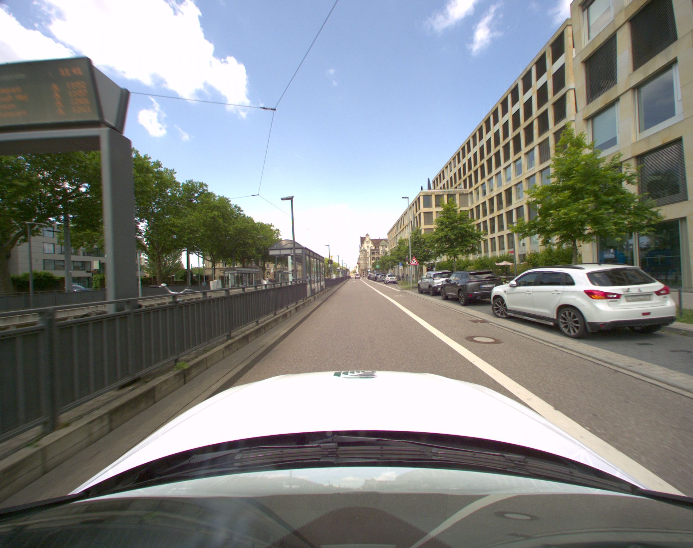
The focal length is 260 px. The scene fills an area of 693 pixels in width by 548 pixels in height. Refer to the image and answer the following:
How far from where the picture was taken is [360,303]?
44.9ft

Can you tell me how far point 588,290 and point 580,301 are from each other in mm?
279

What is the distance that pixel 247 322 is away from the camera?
5.75m

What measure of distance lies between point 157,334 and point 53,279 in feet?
140

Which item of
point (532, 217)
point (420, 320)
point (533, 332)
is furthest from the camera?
point (532, 217)

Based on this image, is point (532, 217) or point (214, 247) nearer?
point (532, 217)

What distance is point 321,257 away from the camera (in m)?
19.3

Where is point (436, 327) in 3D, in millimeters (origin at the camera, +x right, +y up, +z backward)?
(2416, -1536, -7365)

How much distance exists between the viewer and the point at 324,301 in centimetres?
1471

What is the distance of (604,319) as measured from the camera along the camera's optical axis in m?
5.22

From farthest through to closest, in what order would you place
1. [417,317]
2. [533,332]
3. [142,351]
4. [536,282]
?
[417,317], [536,282], [533,332], [142,351]

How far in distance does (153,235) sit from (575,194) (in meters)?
39.8

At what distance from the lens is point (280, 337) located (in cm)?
611

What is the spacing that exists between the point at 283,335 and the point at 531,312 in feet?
21.8

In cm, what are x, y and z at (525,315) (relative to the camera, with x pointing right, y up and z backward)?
(492, -119, -734)

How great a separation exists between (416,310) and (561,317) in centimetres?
524

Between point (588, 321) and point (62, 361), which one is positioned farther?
point (588, 321)

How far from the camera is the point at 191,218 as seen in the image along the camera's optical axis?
106 ft

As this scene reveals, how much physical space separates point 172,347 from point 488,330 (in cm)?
705

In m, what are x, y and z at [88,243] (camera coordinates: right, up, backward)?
(-32.40, 3.58, -31.97)

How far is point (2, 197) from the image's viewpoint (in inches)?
767

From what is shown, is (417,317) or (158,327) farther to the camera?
(417,317)

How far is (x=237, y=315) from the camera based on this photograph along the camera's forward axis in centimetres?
532
